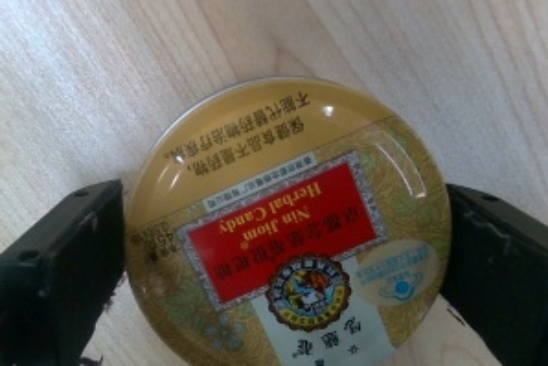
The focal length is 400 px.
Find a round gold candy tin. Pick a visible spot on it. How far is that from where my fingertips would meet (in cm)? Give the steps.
Where the fingertips would meet: pixel (267, 218), depth ≈ 11.2 cm
Round gold candy tin: pixel (289, 219), depth ≈ 8.0 cm
Forward = object depth − fingertip depth = 8.0 − 11.2 = -3.2 cm
Right of the fingertips ≈ 0.2 cm
Down from the fingertips ≈ -0.2 cm
Distance = √(forward² + right² + down²) = √((-3.2)² + 0.2² + (-0.2)²) = 3.2 cm
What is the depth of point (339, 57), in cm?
10.0
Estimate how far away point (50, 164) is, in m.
0.103
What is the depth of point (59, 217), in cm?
7.4
